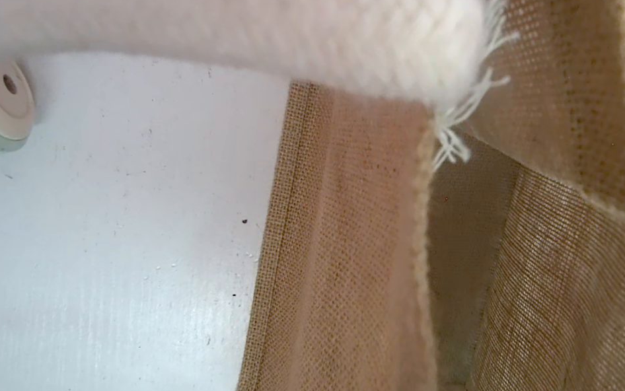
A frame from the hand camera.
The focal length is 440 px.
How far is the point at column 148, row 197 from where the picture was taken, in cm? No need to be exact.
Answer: 29 centimetres
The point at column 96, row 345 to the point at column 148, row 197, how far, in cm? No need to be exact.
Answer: 9 centimetres
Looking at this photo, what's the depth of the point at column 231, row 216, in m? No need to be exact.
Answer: 0.29 metres
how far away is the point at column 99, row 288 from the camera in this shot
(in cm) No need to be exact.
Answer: 29 centimetres
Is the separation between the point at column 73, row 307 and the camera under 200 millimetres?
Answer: no
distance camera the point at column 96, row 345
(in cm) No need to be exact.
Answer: 30 centimetres
